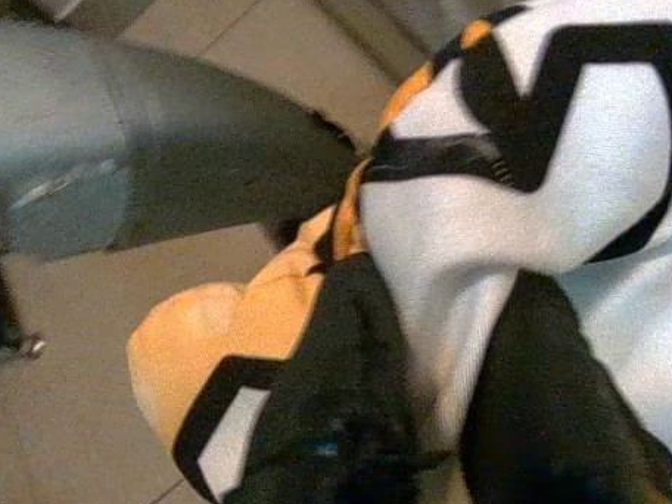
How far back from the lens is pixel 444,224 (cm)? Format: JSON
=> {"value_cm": 7.1}
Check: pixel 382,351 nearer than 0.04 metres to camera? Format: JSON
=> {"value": false}
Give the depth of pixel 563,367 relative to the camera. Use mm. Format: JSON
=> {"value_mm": 62}
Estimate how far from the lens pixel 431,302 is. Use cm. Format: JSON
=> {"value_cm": 7.1}
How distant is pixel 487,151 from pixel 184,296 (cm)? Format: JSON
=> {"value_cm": 7.4}
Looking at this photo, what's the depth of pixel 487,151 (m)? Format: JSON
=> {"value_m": 0.072}
